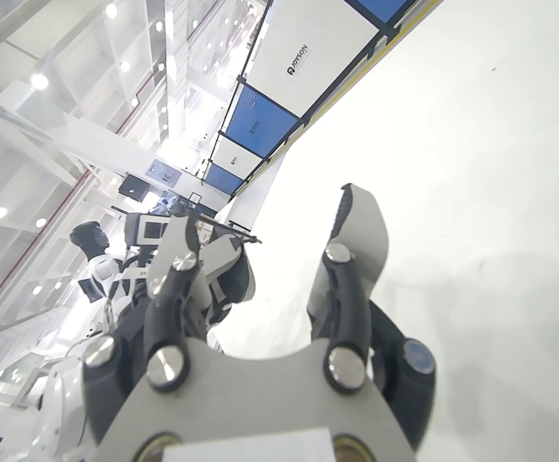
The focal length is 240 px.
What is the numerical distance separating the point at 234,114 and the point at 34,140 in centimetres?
332.1

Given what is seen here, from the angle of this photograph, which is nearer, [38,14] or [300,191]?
[300,191]

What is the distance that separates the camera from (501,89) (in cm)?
17.7

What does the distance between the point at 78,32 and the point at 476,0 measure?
4.622m

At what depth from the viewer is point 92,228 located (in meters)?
1.372

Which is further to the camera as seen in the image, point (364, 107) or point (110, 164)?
point (110, 164)

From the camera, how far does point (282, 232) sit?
0.462 metres

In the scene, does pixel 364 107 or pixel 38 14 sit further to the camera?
pixel 38 14

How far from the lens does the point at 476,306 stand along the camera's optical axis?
0.471ft

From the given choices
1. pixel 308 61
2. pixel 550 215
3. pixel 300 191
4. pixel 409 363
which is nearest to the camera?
pixel 409 363

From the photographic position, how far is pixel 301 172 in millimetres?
509

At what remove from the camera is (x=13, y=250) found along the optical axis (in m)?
4.262

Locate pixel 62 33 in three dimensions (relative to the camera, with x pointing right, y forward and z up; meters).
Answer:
(-2.862, 2.671, 2.607)

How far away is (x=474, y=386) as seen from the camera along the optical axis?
13.1 cm

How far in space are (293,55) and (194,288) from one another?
2537 millimetres

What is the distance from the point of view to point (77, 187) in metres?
4.240

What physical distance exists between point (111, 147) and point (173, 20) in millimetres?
2662

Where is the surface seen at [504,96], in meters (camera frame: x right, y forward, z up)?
(0.178, 0.173, 0.107)

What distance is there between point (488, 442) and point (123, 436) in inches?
5.97

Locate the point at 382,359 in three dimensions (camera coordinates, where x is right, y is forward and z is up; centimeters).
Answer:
(3.4, 8.2, -4.1)

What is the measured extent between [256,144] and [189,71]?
3205 mm

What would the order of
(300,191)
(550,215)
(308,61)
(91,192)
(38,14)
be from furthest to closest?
(91,192), (38,14), (308,61), (300,191), (550,215)

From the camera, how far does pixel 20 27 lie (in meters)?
2.514
